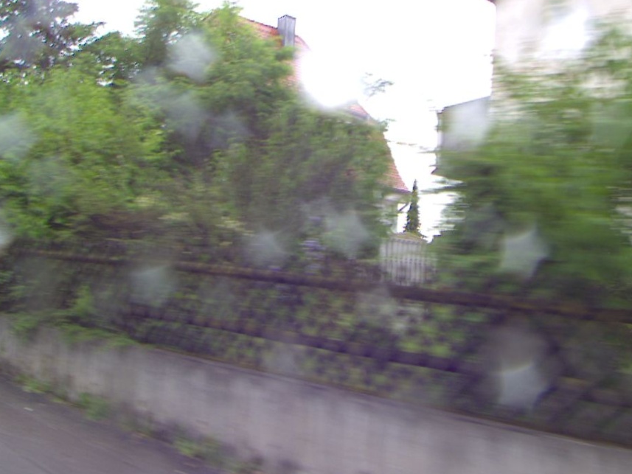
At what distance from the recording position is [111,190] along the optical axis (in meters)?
8.09

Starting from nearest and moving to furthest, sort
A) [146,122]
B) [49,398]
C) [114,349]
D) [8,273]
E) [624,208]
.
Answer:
[624,208], [114,349], [49,398], [8,273], [146,122]

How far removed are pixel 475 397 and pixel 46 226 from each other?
540 cm

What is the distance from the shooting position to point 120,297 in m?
6.45

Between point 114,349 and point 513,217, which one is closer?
point 513,217

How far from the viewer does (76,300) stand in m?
6.54

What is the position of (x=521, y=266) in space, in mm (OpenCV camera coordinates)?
(1277, 183, 4517)

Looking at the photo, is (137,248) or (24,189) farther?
(24,189)

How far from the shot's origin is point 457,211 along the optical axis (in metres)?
5.06

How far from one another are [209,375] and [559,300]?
2.64 meters

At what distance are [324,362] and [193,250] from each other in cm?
208

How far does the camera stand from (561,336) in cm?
440

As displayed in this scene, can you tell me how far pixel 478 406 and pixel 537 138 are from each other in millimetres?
1734

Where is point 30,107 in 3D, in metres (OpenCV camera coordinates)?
(-3.59, -1.55, 9.31)

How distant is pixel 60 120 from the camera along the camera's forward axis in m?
9.27

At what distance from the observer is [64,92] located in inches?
404

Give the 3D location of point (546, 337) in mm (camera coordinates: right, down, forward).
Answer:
(1268, 540, 3974)

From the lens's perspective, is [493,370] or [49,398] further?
[49,398]

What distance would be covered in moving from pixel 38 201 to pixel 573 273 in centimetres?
624

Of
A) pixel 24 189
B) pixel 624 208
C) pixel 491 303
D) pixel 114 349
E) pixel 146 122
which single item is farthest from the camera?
pixel 146 122

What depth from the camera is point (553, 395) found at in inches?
146

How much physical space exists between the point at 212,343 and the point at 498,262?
218 centimetres

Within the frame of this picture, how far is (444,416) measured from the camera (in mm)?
4252
